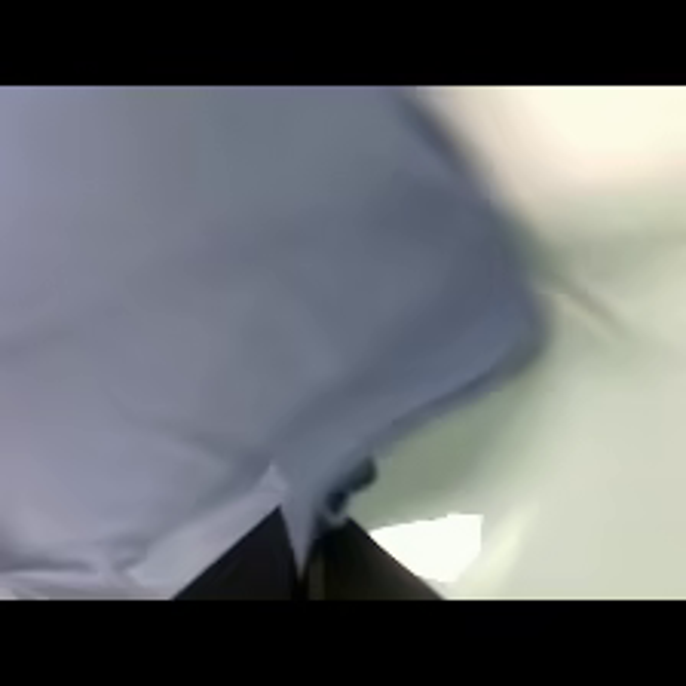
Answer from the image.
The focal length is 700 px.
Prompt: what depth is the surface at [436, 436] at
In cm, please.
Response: 21.5 centimetres

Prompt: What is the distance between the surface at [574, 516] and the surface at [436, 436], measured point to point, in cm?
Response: 4.4 centimetres

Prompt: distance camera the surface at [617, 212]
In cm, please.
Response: 15.4 centimetres

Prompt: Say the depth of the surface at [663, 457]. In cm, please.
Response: 17.1 centimetres

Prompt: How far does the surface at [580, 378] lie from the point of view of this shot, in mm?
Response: 175 millimetres

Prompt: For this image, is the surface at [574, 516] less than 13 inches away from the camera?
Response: Yes

